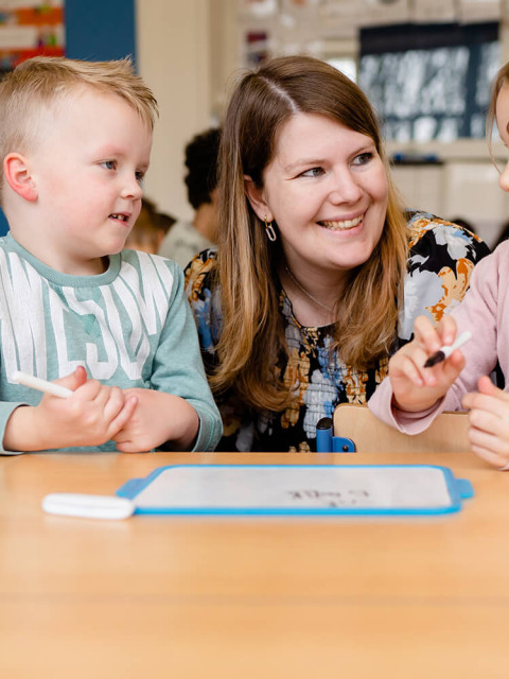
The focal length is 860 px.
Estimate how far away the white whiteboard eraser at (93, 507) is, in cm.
71.3
